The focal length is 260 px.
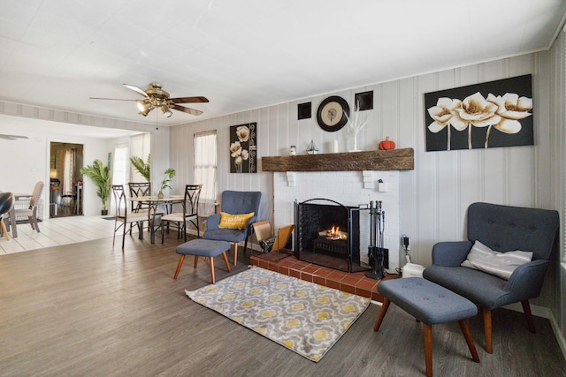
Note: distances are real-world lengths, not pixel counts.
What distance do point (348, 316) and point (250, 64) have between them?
2630 millimetres

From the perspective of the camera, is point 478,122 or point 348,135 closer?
point 478,122

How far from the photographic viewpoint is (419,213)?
3.02 m

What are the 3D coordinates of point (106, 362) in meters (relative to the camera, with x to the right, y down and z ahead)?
(-1.18, 1.17, 1.77)

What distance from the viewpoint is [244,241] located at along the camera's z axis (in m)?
4.61

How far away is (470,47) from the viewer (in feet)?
7.78

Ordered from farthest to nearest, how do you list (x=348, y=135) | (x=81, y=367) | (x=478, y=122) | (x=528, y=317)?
(x=348, y=135), (x=478, y=122), (x=528, y=317), (x=81, y=367)

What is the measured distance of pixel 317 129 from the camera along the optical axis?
12.4ft

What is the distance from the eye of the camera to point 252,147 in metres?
4.58

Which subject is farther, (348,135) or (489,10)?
(348,135)

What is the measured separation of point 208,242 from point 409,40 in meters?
2.99

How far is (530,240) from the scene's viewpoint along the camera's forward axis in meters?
2.21

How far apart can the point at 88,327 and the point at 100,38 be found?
2398 millimetres

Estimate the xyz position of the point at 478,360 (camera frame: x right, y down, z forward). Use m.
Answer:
(1.31, 1.15, 1.77)

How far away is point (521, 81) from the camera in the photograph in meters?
2.46

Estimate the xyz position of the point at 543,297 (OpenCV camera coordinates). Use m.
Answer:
(2.33, 0.98, 2.37)

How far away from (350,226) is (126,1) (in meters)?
2.81

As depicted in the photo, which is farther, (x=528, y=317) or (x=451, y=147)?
(x=451, y=147)

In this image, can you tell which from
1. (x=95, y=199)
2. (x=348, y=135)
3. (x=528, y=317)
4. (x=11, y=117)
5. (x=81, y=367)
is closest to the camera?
(x=81, y=367)

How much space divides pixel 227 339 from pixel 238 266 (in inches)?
65.0

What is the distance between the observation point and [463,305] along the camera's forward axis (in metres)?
1.74

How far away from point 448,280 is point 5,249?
6343mm

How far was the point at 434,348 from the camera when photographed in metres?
1.93
